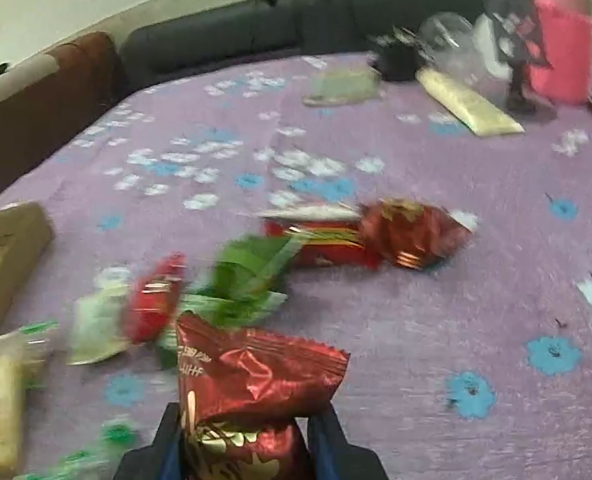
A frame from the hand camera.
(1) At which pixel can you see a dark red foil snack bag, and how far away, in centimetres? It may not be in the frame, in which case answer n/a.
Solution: (253, 390), 10.2 cm
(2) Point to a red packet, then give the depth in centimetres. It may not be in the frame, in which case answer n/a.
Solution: (155, 302), 21.2 cm
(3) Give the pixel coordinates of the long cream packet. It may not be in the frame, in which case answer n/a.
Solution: (468, 104)
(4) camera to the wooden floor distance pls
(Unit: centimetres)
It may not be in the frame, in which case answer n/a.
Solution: n/a
